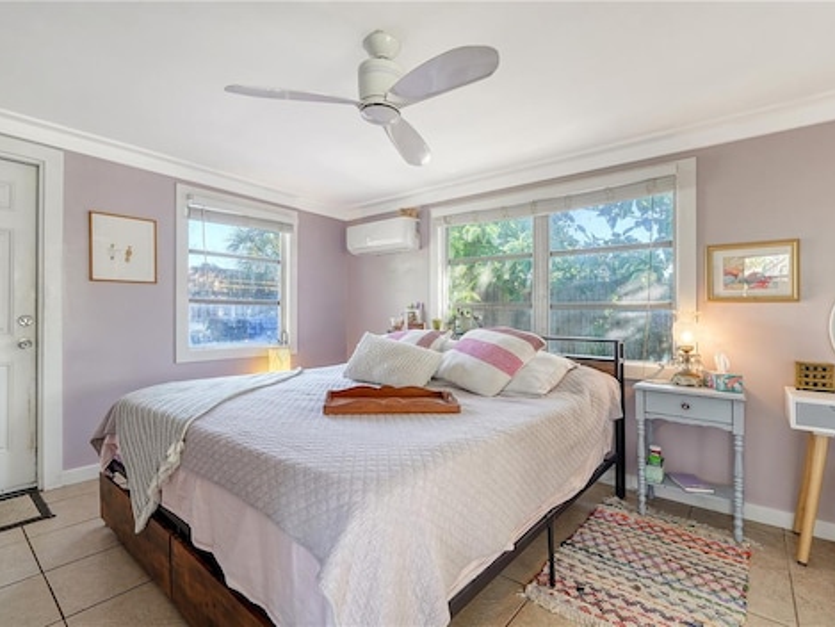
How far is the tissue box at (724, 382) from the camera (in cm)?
232.1
